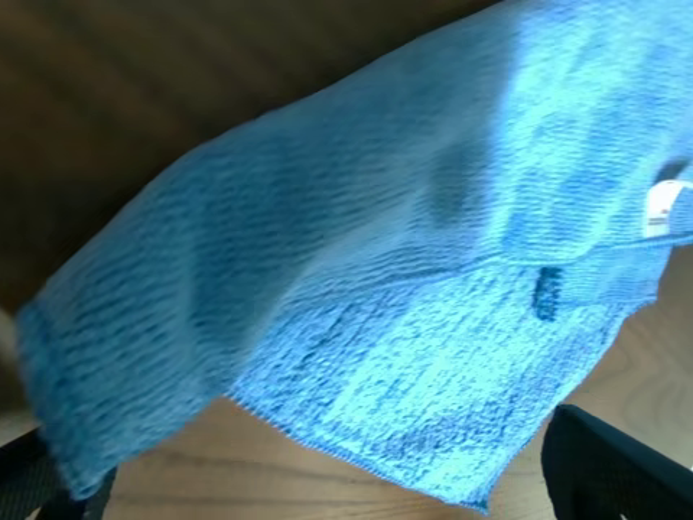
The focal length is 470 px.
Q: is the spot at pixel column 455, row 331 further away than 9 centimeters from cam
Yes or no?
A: Yes.
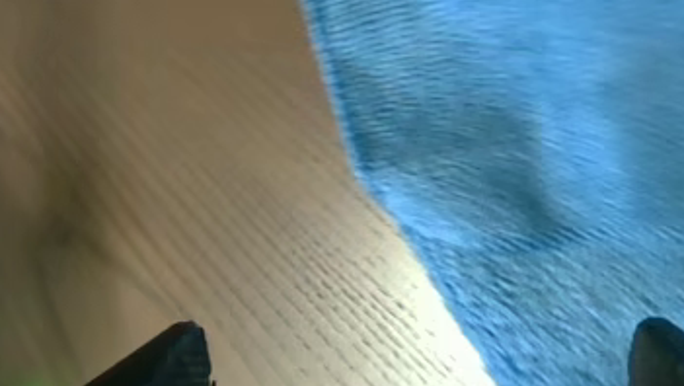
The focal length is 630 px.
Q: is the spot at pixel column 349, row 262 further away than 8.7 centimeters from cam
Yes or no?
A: Yes.
